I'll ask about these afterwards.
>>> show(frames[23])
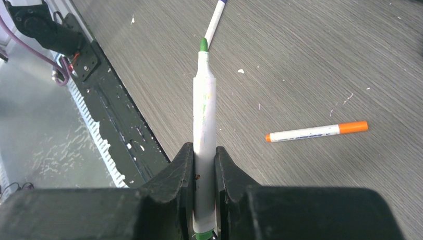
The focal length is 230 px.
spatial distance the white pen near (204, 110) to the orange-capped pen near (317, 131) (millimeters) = 225
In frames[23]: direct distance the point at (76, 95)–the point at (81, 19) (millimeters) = 195
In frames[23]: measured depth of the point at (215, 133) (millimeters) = 120
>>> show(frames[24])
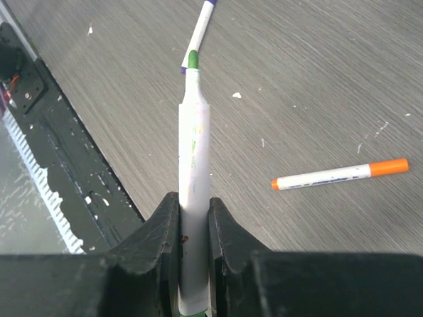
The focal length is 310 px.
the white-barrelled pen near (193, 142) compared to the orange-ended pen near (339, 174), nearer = white-barrelled pen
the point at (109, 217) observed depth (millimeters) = 414
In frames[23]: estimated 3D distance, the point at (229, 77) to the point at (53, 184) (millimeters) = 491
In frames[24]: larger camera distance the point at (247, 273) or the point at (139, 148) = point at (139, 148)
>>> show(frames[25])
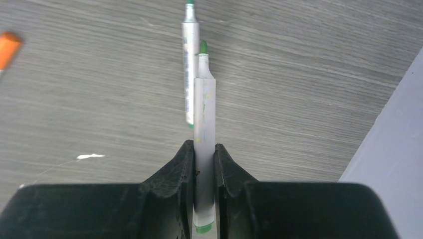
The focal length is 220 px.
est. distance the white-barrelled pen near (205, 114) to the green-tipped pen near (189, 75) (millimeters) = 78
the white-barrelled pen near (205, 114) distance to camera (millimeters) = 115
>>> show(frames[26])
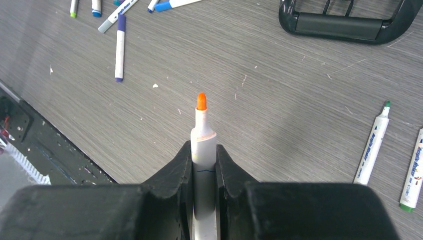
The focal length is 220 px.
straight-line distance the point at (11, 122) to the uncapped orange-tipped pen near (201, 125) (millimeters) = 615
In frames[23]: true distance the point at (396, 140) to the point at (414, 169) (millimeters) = 35
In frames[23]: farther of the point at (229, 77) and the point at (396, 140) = point at (229, 77)
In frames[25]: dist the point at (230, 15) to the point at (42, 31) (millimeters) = 151
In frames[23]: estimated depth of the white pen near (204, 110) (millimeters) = 116
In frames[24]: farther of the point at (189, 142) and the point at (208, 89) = point at (208, 89)
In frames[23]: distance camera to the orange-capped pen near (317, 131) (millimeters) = 291
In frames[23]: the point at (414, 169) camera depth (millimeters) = 251
